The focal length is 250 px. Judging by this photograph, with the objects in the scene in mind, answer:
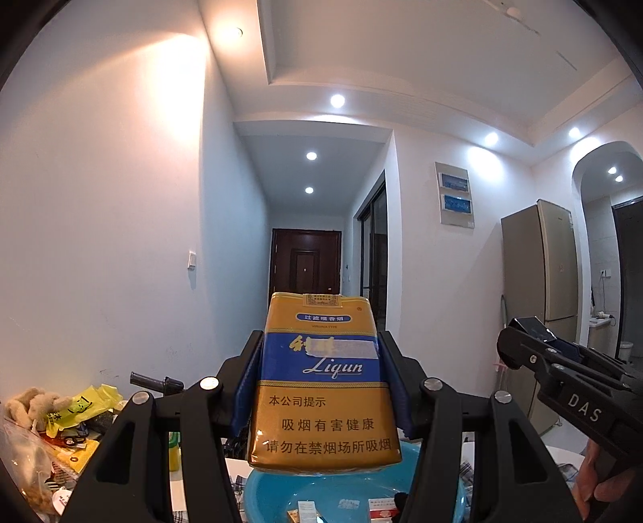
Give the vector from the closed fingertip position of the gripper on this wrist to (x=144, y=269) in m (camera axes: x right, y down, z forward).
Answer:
(-0.685, -0.040, 0.653)

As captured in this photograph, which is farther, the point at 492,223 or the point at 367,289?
the point at 367,289

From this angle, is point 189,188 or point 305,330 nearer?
point 305,330

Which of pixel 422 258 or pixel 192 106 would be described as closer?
pixel 192 106

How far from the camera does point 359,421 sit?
0.076 meters

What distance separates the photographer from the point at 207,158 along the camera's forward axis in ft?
4.122

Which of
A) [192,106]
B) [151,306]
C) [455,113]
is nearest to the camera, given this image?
[151,306]

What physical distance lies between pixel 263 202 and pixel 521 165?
3184 mm

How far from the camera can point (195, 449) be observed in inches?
1.82

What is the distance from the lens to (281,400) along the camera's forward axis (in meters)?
0.080

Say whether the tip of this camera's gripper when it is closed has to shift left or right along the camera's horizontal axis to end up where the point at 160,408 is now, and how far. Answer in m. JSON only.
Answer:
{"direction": "left", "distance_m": 0.055}

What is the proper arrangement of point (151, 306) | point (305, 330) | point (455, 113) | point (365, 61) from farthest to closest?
point (455, 113) > point (365, 61) > point (151, 306) > point (305, 330)

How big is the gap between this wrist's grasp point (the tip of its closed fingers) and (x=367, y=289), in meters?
2.829

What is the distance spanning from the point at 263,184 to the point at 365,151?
4.787 feet

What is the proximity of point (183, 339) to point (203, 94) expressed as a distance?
1341 mm

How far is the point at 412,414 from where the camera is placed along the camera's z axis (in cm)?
6.6

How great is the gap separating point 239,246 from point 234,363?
7.359 feet

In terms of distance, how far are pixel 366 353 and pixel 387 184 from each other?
1973 millimetres

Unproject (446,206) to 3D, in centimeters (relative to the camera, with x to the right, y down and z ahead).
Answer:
(91.1, -46.9, 159.0)

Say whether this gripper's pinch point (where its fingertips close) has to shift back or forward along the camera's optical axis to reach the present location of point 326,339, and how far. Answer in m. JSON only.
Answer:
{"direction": "back", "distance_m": 0.027}

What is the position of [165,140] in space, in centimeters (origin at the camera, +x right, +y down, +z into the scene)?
(-66.3, -55.7, 79.2)

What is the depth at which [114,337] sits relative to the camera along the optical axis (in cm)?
57.9

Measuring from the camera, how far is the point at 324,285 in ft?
13.570

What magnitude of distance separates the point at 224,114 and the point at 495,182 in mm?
2231

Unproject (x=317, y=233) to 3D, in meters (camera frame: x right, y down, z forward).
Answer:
(-0.057, -0.633, 4.193)

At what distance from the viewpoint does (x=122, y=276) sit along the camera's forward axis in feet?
2.114

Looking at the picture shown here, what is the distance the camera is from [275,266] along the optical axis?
13.466 ft
